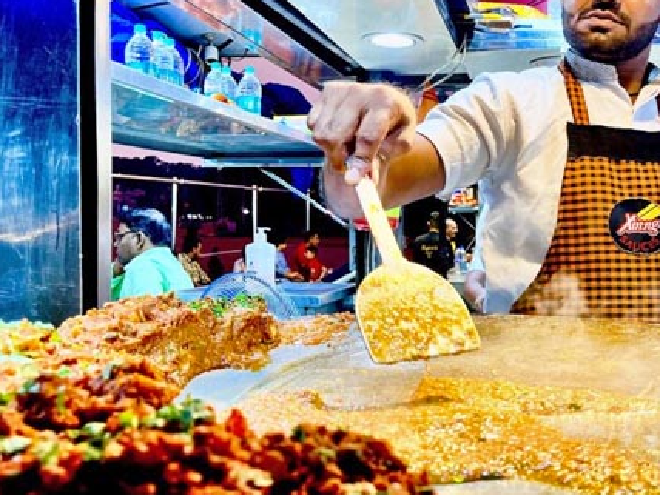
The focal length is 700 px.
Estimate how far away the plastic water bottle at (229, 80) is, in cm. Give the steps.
Endpoints: (227, 65), (231, 101)
True size ≈ 16.7 cm
Apparent size = √((231 − 227)² + (101 − 65)²) = 36 px
Distance = focal length × true size ÷ apparent size = 700 × 16.7 ÷ 36 = 324.7 cm
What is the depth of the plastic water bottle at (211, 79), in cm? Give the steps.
Endpoints: (212, 62), (212, 95)
True size ≈ 14.9 cm
Apparent size = 95 − 62 = 33 px
Distance = focal length × true size ÷ apparent size = 700 × 14.9 ÷ 33 = 316.1 cm
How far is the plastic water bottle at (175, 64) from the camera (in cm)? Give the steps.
Endpoints: (173, 38), (177, 85)
True size ≈ 18.3 cm
Apparent size = √((177 − 173)² + (85 − 38)²) = 47 px
Distance = focal length × true size ÷ apparent size = 700 × 18.3 ÷ 47 = 272.6 cm
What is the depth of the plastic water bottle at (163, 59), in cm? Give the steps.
Endpoints: (161, 31), (162, 79)
True size ≈ 17.6 cm
Apparent size = √((162 − 161)² + (79 − 31)²) = 48 px
Distance = focal length × true size ÷ apparent size = 700 × 17.6 ÷ 48 = 256.7 cm
